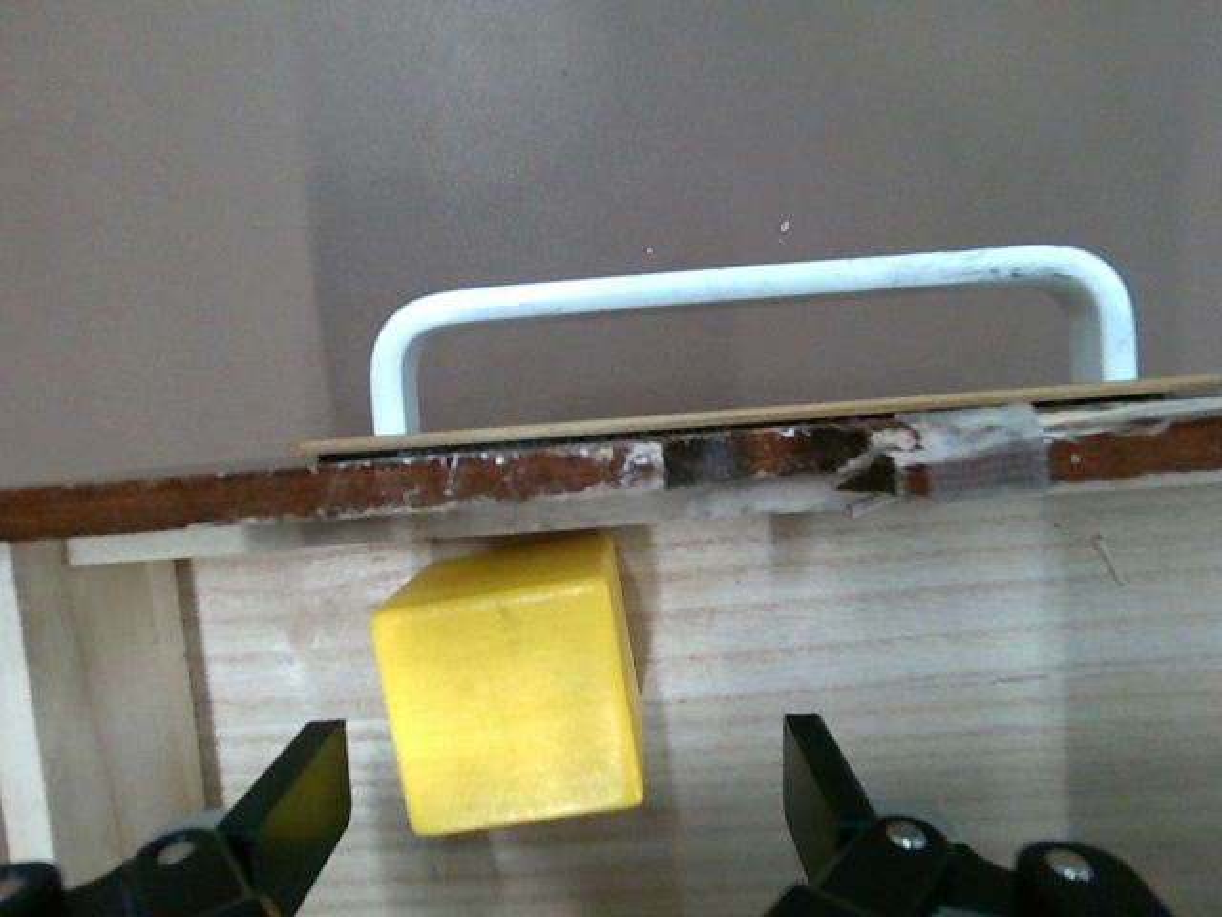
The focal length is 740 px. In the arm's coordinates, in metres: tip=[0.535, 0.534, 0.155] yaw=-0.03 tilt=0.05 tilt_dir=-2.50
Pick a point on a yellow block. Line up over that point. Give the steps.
Yellow block: at (503, 648)
Going straight down, the gripper lands at: (567, 730)
Error right in the image: about -0.011 m
Error up in the image: about 0.025 m
Image right, in the arm's axes = (cos(yaw), sin(yaw)) = (cos(-0.03), sin(-0.03)) = (1.000, -0.030)
Image up, in the arm's axes = (-sin(yaw), cos(yaw)) = (0.030, 1.000)
Move = error right * image right + error up * image up = -0.011 * (1.000, -0.030) + 0.025 * (0.030, 1.000) = (-0.010, 0.025) m
New position = tip + move = (0.535, 0.534) + (-0.010, 0.025) = (0.525, 0.559) m
Length of the move = sqrt((-0.010)^2 + 0.025^2) = 0.027 m
Lined up already (within 0.02 m)? 0.027 >= 0.02, so no
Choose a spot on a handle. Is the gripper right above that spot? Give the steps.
Handle: at (1072, 276)
Going straight down, the gripper lands at: (567, 730)
Error right in the image: about 0.110 m
Error up in the image: about 0.097 m
Image right, in the arm's axes = (cos(yaw), sin(yaw)) = (cos(-0.03), sin(-0.03)) = (1.000, -0.030)
Image up, in the arm's axes = (-sin(yaw), cos(yaw)) = (0.030, 1.000)
Move = error right * image right + error up * image up = 0.110 * (1.000, -0.030) + 0.097 * (0.030, 1.000) = (0.113, 0.094) m
New position = tip + move = (0.535, 0.534) + (0.113, 0.094) = (0.648, 0.628) m
Length of the move = sqrt(0.113^2 + 0.094^2) = 0.147 m
Lined up (within 0.02 m)? 0.147 >= 0.02, so no
